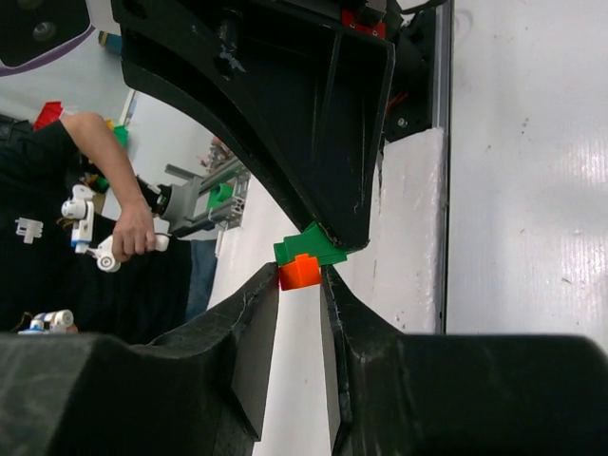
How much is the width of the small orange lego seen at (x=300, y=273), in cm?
1.1 cm

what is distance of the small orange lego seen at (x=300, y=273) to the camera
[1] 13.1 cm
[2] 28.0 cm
1

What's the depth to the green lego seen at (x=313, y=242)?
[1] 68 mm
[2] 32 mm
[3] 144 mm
3

